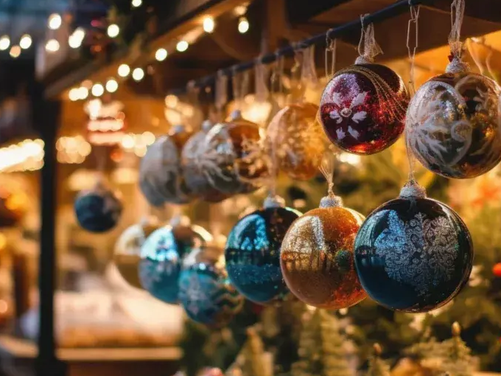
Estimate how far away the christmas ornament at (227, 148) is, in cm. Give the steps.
Endpoints: (235, 111), (234, 195)
Real size ≈ 20.8 cm
Size in pixels = √((235 - 234)² + (195 - 111)²) = 84 px
Focal length ≈ 930 px
Depth = focal length × real size / size in pixels = 930 × 20.8 / 84 = 230.3 cm
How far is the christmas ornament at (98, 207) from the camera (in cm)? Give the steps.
Endpoints: (99, 182), (99, 233)
Real size ≈ 18.8 cm
Size in pixels = 233 - 182 = 51 px
Depth = focal length × real size / size in pixels = 930 × 18.8 / 51 = 342.8 cm
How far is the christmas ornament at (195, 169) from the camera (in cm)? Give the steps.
Endpoints: (205, 120), (220, 202)
Real size ≈ 21.9 cm
Size in pixels = √((220 - 205)² + (202 - 120)²) = 83 px
Depth = focal length × real size / size in pixels = 930 × 21.9 / 83 = 245.4 cm
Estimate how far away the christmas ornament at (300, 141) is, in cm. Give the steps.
Endpoints: (297, 102), (297, 180)
Real size ≈ 18.3 cm
Size in pixels = 180 - 102 = 78 px
Depth = focal length × real size / size in pixels = 930 × 18.3 / 78 = 218.2 cm
